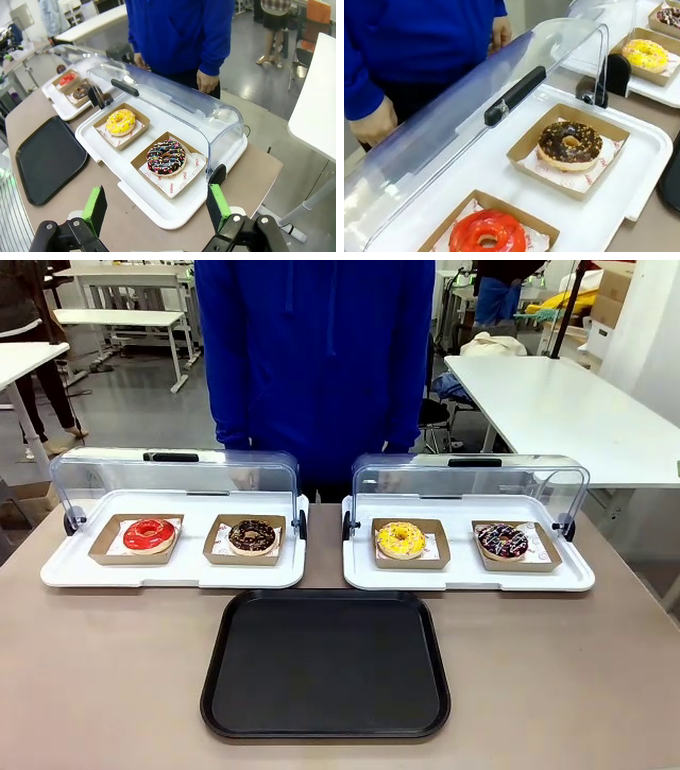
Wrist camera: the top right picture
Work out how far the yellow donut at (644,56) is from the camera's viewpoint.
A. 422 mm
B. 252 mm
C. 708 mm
C.
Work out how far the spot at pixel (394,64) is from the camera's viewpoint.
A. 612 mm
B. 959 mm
A.
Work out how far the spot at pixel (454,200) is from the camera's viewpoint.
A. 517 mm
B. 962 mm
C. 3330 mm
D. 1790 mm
A.
